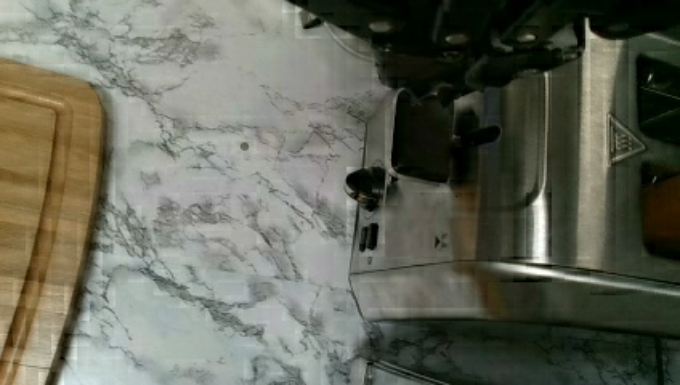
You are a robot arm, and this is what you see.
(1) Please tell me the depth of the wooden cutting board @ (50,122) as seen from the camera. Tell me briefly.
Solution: In this image, the depth of the wooden cutting board @ (50,122) is roughly 29.4 cm.
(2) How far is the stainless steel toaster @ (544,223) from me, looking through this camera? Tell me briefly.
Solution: The z-distance from the camera to the stainless steel toaster @ (544,223) is 19.0 cm.
